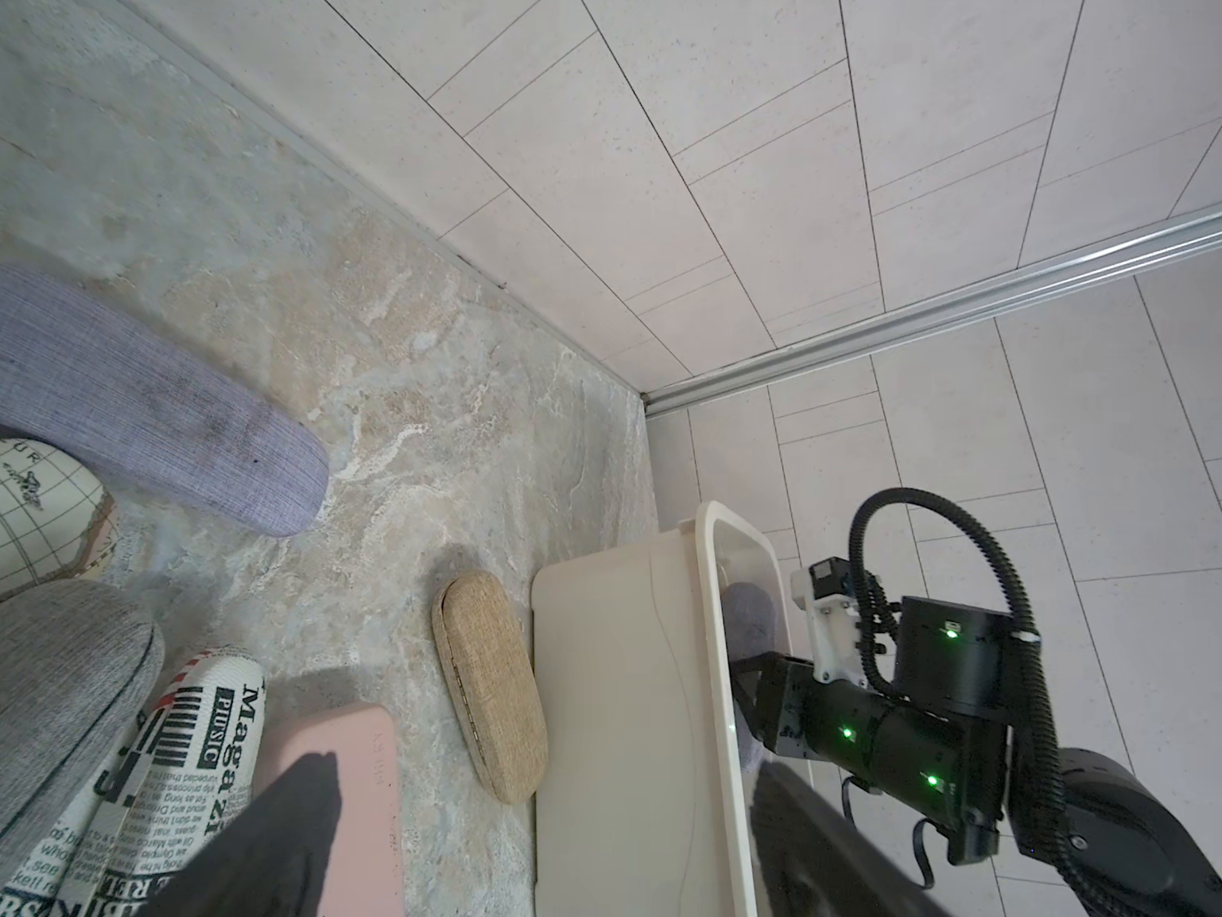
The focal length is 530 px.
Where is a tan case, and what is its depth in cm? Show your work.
Pixel: (486, 666)
Edges: (462, 575), (522, 801)
Size in pixels = sqrt((522 - 462)^2 + (801 - 575)^2) = 234 px
True size ≈ 15.6 cm
Distance from the camera = focal length * true size / size in pixels = 530 * 15.6 / 234 = 35.3 cm
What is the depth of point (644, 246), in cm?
53.1
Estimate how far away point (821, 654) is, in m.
0.42
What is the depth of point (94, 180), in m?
0.26
